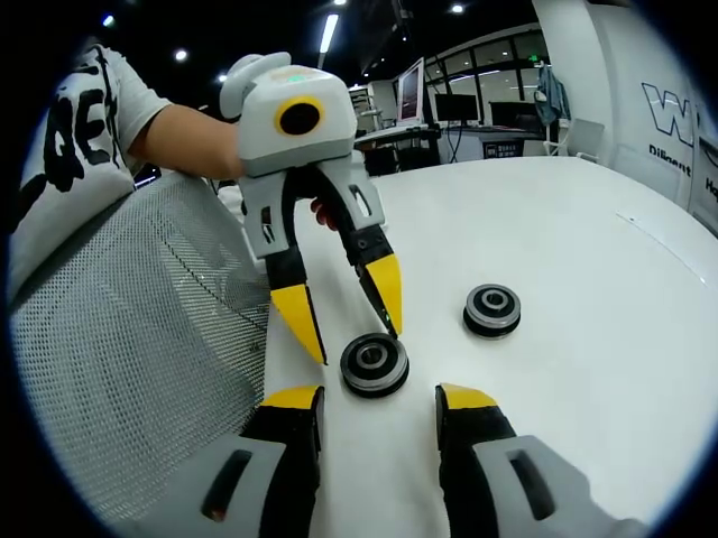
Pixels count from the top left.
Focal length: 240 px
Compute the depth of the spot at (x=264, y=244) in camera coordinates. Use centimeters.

Looks like 13.2 cm.

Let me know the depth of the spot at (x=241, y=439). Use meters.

0.054 m.

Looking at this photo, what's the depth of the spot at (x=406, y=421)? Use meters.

Estimated at 0.116 m.

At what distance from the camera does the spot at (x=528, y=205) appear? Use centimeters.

Somewhere near 31.0 cm.

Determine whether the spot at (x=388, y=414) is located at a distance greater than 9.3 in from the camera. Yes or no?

no

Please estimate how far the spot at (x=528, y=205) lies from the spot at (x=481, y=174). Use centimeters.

About 20.7 cm, straight-line.

